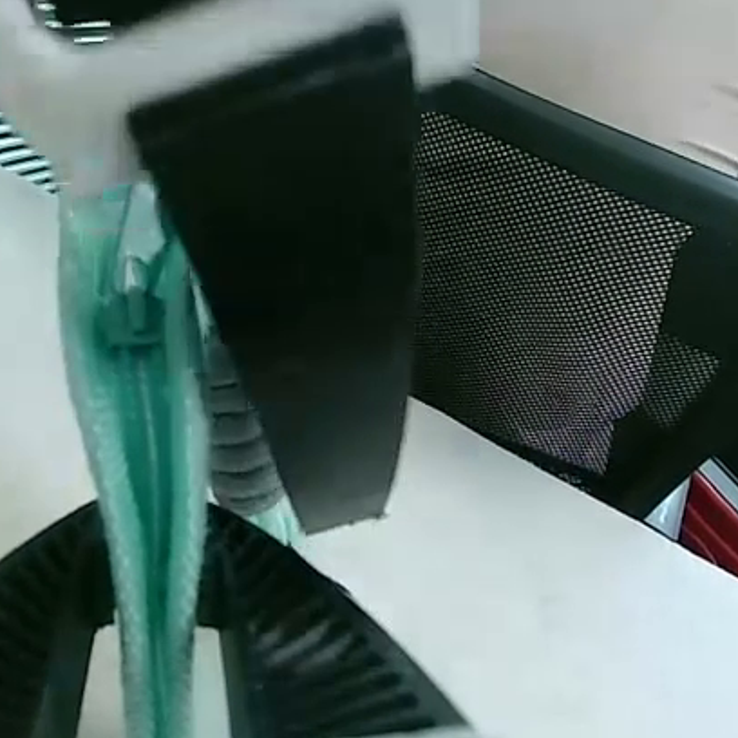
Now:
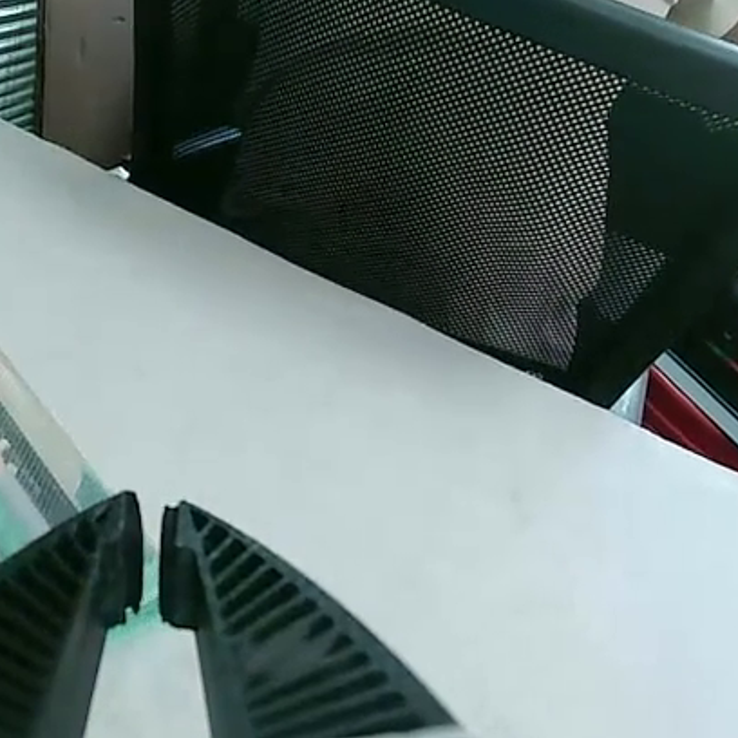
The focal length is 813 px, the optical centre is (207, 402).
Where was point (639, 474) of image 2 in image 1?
[668, 590]
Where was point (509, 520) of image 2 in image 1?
[535, 624]
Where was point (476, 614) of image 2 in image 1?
[496, 714]
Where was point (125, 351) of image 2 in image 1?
hidden
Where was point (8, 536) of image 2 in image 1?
hidden
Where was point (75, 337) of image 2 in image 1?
hidden
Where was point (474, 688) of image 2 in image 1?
out of view
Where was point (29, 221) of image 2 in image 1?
hidden
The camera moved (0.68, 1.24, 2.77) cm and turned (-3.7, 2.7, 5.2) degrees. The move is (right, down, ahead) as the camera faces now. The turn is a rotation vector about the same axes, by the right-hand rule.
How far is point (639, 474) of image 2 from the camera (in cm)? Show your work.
Same point in image 1: (668, 590)
Lens distortion: small
Without the rotation = (668, 590) rotated by (3.7, -2.7, -5.2) degrees = (626, 492)
Shift in y = 492 - 474 = 18 px
Pixels from centre = 492 - 402 = 90 px
Depth = (focal length × move down - pixels from centre × move ahead) / shift = (813 × 1.24 - 90 × 2.77) / 18 = (1008.12 - 249.3) / 18 = 758.82 / 18 = 42.2 cm
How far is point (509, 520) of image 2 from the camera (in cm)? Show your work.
Same point in image 1: (535, 624)
Lens distortion: small
Without the rotation = (535, 624) rotated by (3.7, -2.7, -5.2) degrees = (503, 537)
Shift in y = 537 - 520 = 17 px
Pixels from centre = 537 - 402 = 135 px
Depth = (focal length × move down - pixels from centre × move ahead) / shift = (813 × 1.24 - 135 × 2.77) / 17 = (1008.12 - 373.95) / 17 = 634.17 / 17 = 37.3 cm
